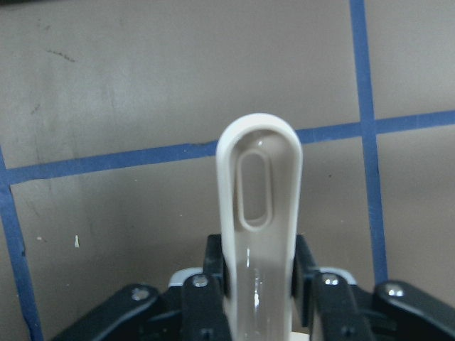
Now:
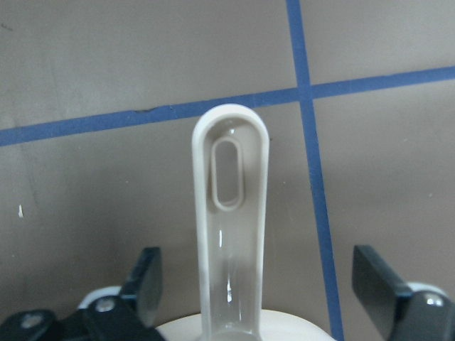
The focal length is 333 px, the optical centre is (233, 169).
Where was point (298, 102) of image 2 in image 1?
[360, 137]
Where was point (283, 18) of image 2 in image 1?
[348, 49]
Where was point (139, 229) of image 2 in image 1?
[191, 264]
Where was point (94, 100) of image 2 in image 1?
[152, 133]
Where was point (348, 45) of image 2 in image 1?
[417, 78]
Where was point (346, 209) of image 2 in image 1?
[407, 251]
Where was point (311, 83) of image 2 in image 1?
[375, 118]
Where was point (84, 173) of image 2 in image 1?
[139, 206]
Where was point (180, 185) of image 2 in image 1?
hidden
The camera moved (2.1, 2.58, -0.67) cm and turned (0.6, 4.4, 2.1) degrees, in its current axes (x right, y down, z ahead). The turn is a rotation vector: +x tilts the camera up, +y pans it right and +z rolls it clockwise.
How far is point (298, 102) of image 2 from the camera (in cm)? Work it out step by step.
Match in image 1: (360, 137)
Lens distortion: small
Corrected for the turn = (360, 137) rotated by (-0.6, -4.4, -2.1) degrees = (330, 137)
Disparity in y = 137 − 102 = 35 px
Pixels from centre = 137 − 169 = -32 px
Depth = (focal length × move down − pixels from centre × move ahead) / disparity = (333 × 2.58 − (-32) × (-0.67)) / 35 = (859.14 − 21.44) / 35 = 837.7 / 35 = 23.9 cm
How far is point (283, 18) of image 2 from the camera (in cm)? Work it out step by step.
Match in image 1: (348, 49)
Lens distortion: small
Corrected for the turn = (348, 49) rotated by (-0.6, -4.4, -2.1) degrees = (315, 52)
Disparity in y = 52 − 18 = 34 px
Pixels from centre = 52 − 169 = -117 px
Depth = (focal length × move down − pixels from centre × move ahead) / disparity = (333 × 2.58 − (-117) × (-0.67)) / 34 = (859.14 − 78.39) / 34 = 780.75 / 34 = 23.0 cm
